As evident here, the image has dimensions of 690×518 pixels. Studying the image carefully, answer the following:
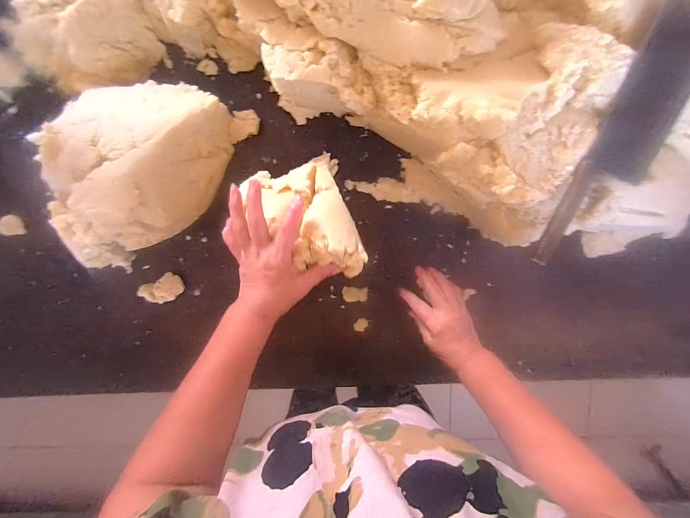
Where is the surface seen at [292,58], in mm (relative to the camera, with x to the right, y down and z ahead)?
(-64, -243, 366)

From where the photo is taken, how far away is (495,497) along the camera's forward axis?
0.24m

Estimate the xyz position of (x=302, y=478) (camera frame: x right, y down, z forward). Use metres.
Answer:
(-0.035, 0.182, 0.248)

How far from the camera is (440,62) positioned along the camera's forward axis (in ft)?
1.10

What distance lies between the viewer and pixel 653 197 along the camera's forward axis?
1.292ft

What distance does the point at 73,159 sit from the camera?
0.39m

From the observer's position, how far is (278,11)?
0.38 m

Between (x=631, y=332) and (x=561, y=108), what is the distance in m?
0.40

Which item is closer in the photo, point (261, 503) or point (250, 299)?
point (261, 503)

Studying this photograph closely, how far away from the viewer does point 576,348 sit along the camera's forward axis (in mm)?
558

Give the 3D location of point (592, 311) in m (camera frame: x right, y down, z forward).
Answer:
(0.440, 0.094, 0.536)

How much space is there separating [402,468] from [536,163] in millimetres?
359

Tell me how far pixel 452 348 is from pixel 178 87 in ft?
1.80

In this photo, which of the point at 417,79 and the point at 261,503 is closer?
the point at 261,503

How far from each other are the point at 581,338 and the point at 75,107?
0.88 meters

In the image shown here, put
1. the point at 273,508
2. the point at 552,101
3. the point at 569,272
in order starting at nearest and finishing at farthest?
the point at 273,508
the point at 552,101
the point at 569,272

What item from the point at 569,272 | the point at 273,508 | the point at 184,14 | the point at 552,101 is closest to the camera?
the point at 273,508

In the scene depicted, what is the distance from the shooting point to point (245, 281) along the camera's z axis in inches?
15.14

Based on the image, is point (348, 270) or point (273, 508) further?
point (348, 270)

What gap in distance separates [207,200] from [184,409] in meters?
0.29

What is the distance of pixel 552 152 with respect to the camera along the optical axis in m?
0.36

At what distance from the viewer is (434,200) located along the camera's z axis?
0.49m

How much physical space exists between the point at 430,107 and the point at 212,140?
0.30 m
